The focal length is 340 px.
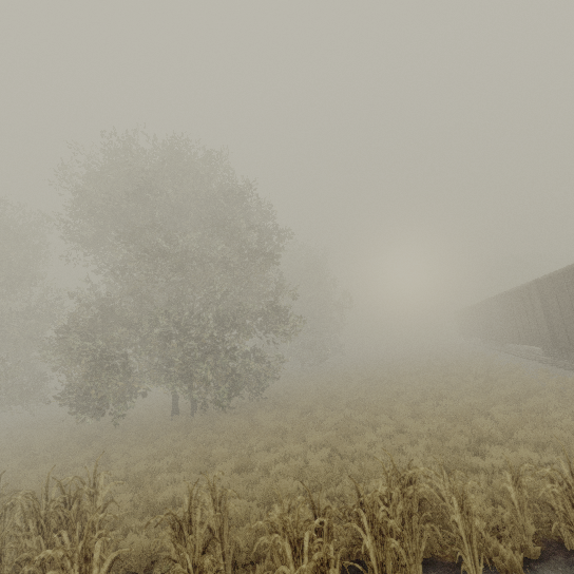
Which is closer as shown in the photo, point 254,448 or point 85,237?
point 254,448

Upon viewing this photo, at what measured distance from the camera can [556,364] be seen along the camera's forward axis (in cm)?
1881

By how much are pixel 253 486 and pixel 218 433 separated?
241 inches

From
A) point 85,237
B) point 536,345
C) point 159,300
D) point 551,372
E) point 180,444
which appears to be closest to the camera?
point 180,444

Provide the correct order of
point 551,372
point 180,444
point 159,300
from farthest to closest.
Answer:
point 159,300 > point 551,372 > point 180,444

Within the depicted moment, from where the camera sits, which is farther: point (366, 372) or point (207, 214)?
point (366, 372)

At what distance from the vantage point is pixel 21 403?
2707cm

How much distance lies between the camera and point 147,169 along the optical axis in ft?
60.2

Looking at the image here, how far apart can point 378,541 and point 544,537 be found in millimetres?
3484

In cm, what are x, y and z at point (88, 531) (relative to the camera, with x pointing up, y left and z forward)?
(-333, 271, 475)

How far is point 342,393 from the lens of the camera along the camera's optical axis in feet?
70.6

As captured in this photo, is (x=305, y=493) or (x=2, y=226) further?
(x=2, y=226)

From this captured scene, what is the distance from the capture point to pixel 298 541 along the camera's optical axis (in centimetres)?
443

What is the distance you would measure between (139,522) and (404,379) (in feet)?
59.9

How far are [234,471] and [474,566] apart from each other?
22.2 feet

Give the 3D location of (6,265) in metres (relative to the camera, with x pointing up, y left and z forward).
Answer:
(1.65, 21.15, 26.13)

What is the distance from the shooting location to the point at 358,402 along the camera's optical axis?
17049 millimetres

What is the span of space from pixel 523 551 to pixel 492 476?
246cm

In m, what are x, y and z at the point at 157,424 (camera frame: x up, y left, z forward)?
(-7.47, 7.00, 18.70)

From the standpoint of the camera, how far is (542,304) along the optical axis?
17403 millimetres

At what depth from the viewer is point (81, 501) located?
705 cm

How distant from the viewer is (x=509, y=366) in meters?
21.7
